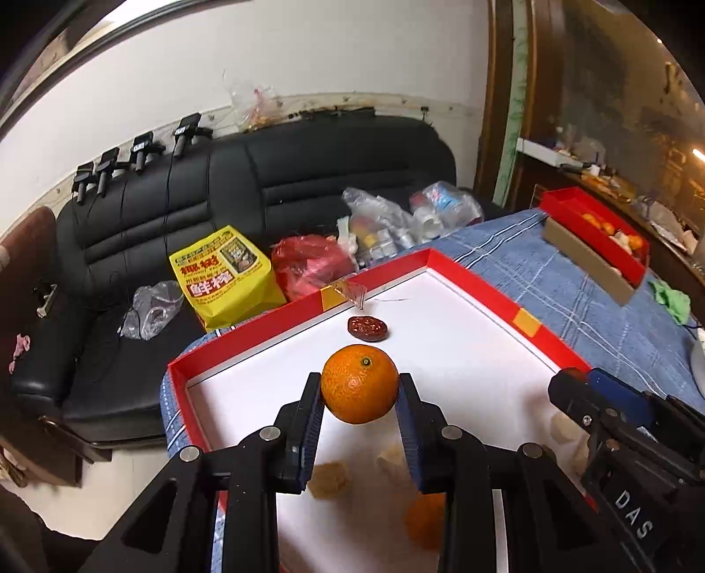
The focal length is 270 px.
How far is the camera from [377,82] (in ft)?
3.042

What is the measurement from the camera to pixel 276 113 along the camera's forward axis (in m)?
0.877

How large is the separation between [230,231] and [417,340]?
763mm

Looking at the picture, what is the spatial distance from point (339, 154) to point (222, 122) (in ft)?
1.731

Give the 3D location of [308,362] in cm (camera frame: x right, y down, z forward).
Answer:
(-3.4, 3.6, 19.3)

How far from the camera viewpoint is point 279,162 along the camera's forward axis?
0.855 metres

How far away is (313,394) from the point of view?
0.327 ft

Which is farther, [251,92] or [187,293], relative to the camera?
[251,92]

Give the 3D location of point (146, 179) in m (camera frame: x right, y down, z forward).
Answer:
(-0.757, -0.484, 0.680)

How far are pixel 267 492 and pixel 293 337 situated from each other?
0.516ft

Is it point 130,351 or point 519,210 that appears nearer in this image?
point 130,351

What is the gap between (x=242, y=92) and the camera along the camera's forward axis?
712 mm

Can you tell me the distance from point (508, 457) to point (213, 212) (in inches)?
40.43

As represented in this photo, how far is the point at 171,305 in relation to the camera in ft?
2.396

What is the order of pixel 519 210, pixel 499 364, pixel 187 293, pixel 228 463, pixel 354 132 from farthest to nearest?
1. pixel 519 210
2. pixel 354 132
3. pixel 187 293
4. pixel 499 364
5. pixel 228 463

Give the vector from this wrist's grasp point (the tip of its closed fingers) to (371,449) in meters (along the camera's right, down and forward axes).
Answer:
(0.011, 0.048, 0.019)

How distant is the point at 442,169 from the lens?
1.082 m

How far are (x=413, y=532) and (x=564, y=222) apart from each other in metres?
0.495

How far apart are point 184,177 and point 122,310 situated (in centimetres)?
53.6

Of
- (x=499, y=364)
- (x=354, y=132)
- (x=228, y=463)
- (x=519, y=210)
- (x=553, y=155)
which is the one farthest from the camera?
(x=519, y=210)

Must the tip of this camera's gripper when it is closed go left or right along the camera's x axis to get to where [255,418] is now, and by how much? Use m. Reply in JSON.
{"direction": "left", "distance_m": 0.064}

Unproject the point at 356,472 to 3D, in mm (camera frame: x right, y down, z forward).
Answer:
(1, 93, 138)

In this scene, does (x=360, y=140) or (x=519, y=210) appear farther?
(x=519, y=210)

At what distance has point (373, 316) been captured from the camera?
230 mm

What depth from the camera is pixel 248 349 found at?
186 millimetres

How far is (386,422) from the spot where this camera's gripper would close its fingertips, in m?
0.053

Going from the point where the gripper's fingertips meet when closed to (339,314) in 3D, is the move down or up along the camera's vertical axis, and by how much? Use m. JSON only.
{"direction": "up", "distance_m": 0.034}
